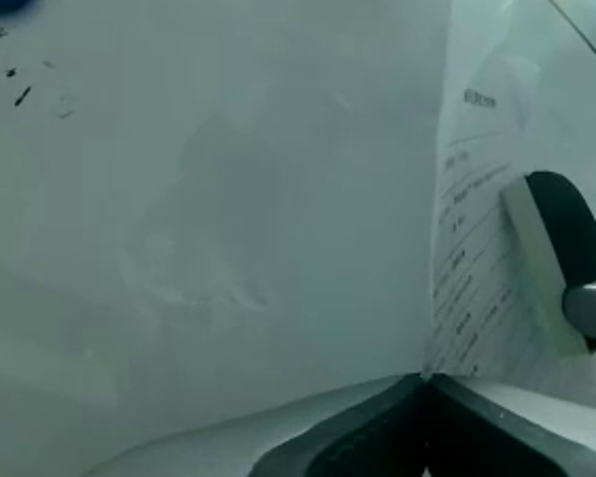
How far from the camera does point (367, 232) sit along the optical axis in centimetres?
15.8

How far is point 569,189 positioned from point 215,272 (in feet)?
0.659

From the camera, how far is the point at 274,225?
14.7cm

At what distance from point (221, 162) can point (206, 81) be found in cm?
4.3

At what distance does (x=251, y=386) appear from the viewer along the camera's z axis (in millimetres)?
132

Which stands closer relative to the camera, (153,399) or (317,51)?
(153,399)

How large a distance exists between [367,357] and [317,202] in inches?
3.03

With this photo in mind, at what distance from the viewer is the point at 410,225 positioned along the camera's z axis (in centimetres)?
16.6

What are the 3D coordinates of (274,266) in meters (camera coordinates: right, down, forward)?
(-0.010, 0.012, 0.143)

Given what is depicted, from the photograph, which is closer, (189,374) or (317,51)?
(189,374)

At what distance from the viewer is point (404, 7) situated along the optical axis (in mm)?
213

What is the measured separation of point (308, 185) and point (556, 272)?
0.142 meters

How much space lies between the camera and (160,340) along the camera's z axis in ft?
0.420

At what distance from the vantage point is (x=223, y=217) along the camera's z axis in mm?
143

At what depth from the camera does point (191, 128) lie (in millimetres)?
147

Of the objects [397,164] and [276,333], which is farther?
[397,164]

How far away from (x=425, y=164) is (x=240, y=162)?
10.6cm

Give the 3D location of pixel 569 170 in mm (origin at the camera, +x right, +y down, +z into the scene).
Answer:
(275, -72, 247)

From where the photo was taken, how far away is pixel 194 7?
16.0 cm

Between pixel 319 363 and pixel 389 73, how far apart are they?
6.94 inches

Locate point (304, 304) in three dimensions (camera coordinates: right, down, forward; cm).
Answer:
(0.2, 2.9, 14.3)
